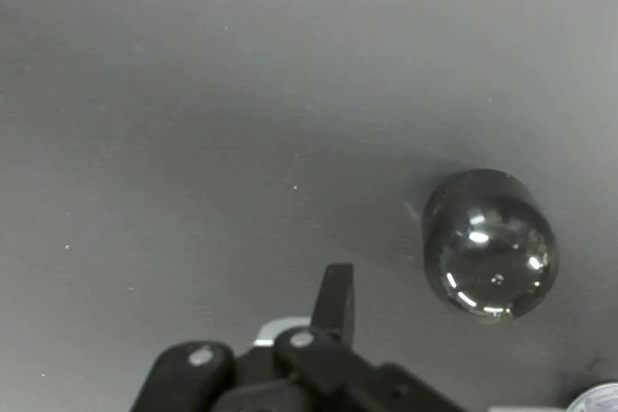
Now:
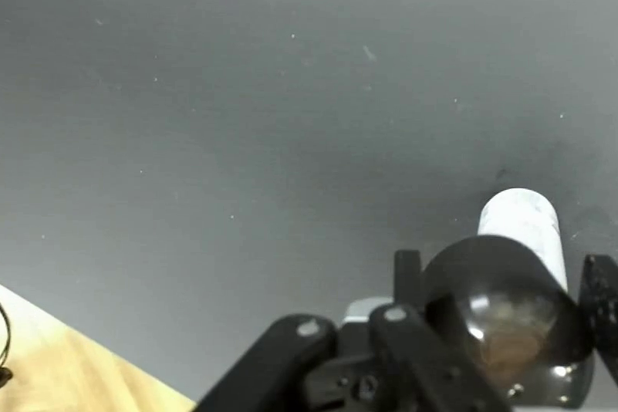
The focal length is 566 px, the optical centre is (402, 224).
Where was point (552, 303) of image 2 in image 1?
moved
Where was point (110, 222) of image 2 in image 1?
out of view
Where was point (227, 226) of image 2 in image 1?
out of view
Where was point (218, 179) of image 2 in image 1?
hidden
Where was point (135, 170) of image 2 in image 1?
[34, 373]
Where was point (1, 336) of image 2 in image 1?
out of view
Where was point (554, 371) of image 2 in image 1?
moved
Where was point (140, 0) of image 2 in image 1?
[40, 133]
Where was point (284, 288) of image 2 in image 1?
out of view
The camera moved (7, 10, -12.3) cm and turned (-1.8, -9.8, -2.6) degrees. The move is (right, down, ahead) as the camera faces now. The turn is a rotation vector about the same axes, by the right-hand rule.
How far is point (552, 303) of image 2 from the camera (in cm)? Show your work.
Same point in image 1: it moved, so can't triangulate
Depth ≈ 15.7 cm
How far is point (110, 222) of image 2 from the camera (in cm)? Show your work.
Same point in image 1: out of view, so can't triangulate
Depth ≈ 46.4 cm
